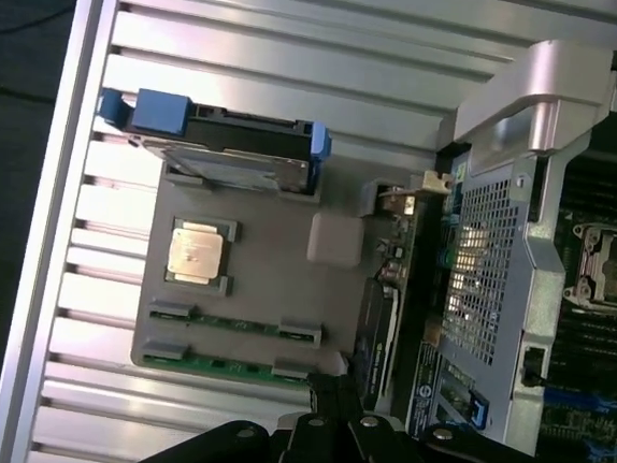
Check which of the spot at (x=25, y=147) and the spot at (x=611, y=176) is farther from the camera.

the spot at (x=25, y=147)

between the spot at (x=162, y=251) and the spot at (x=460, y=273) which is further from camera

the spot at (x=162, y=251)

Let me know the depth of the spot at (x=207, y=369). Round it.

35 cm

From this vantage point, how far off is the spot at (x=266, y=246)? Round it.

37 cm

